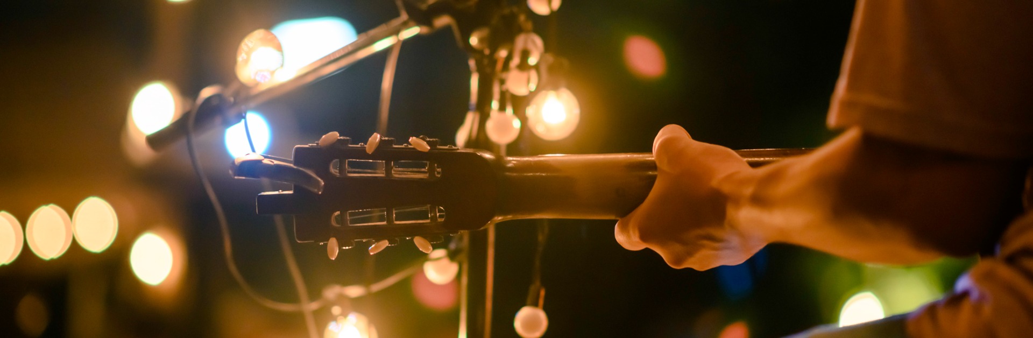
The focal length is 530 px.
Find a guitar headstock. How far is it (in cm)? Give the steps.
Location: (387, 190)
Edges: (258, 196), (496, 186)
Span in the image = √((496 - 258)² + (196 - 186)²) = 238 px
Actual span ≈ 18.5 cm
Distance = focal length · actual span / span in the image = 530 · 18.5 / 238 = 41.2 cm
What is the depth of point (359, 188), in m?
0.41
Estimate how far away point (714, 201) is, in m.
0.36
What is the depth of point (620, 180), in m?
0.43
